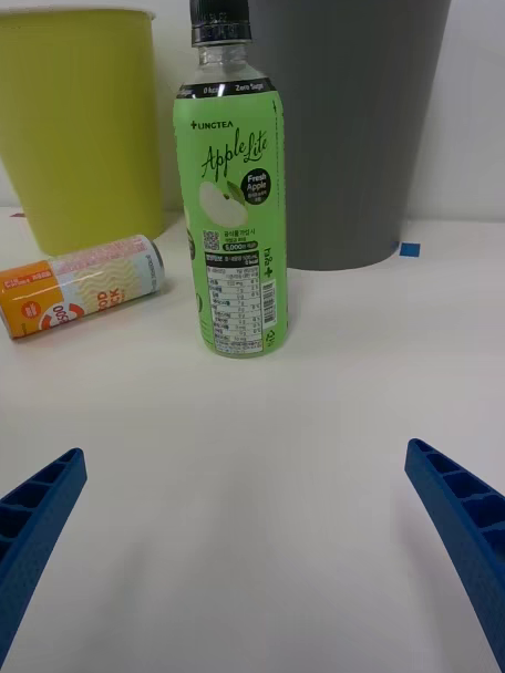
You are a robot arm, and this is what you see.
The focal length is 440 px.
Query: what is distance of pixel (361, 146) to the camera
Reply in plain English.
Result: The picture puts pixel (361, 146) at a depth of 13.8 inches.
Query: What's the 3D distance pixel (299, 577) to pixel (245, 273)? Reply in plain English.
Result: The Euclidean distance from pixel (299, 577) to pixel (245, 273) measures 6.5 inches.
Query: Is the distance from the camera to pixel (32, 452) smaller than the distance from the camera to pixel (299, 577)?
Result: no
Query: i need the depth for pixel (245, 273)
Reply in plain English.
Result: Pixel (245, 273) lies at roughly 10.4 inches from the camera.
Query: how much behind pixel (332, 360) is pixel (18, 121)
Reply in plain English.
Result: Relative to pixel (332, 360), pixel (18, 121) is further back by 4.0 inches.
